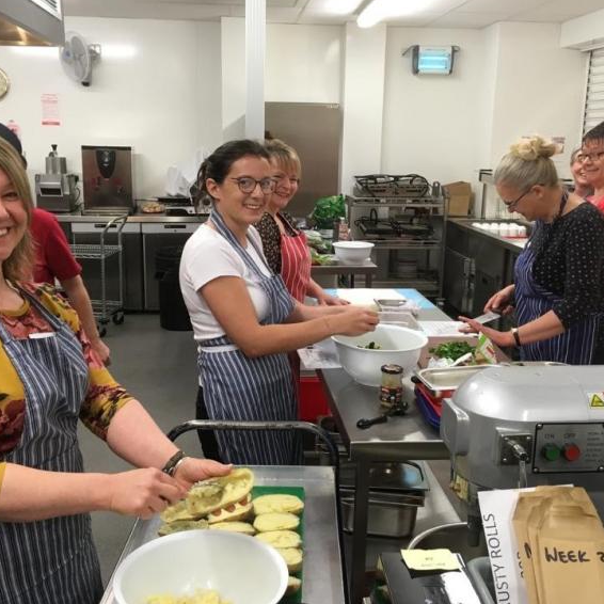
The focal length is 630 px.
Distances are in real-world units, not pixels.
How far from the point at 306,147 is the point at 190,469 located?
537 centimetres

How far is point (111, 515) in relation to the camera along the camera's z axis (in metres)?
2.79

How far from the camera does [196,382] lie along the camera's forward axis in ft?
14.1

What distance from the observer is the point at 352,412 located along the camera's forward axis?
65.9 inches

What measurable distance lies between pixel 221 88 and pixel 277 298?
15.9 ft

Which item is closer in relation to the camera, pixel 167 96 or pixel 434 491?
pixel 434 491

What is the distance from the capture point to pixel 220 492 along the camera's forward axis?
1.27m

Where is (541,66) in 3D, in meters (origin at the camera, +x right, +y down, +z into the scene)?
(2.24, -2.21, 5.86)

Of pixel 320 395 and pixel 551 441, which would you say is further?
pixel 320 395

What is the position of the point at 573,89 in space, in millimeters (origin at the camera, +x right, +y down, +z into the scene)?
(2568, -2014, 5925)

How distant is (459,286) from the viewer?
5892mm

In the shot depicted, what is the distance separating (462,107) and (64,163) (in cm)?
397

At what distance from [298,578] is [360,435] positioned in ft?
1.52

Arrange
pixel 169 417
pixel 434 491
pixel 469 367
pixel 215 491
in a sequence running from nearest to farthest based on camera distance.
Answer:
pixel 215 491 → pixel 469 367 → pixel 434 491 → pixel 169 417

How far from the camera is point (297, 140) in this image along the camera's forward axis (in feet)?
20.4

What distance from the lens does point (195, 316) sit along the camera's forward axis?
186 cm

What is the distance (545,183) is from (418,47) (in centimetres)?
446

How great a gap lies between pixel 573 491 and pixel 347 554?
1.26 metres

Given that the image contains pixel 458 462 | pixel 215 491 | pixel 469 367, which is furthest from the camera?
pixel 469 367

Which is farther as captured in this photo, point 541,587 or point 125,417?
point 125,417

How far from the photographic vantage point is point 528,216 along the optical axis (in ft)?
7.08

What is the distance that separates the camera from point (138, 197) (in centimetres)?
650

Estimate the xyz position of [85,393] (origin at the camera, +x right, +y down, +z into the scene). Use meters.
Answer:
(-0.45, 0.19, 1.29)
